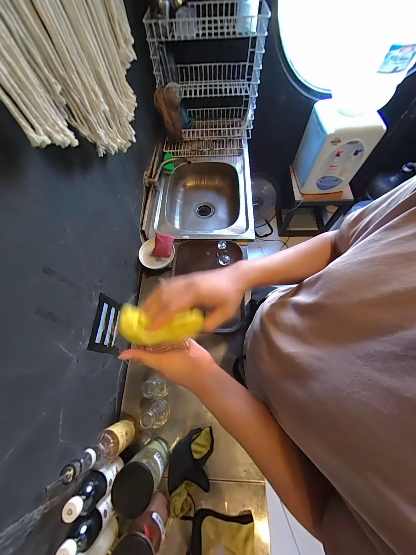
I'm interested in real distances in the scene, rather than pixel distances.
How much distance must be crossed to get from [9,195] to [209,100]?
1.088 meters

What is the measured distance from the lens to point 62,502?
41.3 centimetres

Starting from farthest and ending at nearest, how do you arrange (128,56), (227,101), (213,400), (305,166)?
(305,166) > (227,101) > (128,56) > (213,400)

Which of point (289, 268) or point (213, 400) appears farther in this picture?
point (289, 268)

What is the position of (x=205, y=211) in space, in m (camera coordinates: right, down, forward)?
(-0.015, -0.363, 1.102)

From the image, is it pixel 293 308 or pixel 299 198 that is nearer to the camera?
pixel 293 308

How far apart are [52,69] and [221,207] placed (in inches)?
33.13

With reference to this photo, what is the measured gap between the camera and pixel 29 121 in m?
0.286

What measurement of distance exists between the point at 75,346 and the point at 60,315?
0.084m

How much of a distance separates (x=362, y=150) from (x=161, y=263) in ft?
4.145

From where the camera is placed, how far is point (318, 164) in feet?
3.857

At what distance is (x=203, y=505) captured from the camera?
56.1 centimetres

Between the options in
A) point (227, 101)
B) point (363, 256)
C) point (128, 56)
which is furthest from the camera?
point (227, 101)

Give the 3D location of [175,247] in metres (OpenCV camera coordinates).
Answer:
(-0.147, -0.135, 0.885)

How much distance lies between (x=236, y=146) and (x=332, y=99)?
653 mm

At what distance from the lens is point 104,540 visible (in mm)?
465

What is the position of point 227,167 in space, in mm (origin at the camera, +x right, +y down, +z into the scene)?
(107, -599, 1086)

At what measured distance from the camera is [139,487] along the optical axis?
44.8 cm

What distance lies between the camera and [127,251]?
0.719 m

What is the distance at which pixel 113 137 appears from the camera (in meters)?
0.508

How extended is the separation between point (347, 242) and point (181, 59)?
1193 millimetres

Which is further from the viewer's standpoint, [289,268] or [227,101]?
[227,101]

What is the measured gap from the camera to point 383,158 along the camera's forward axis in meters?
1.319
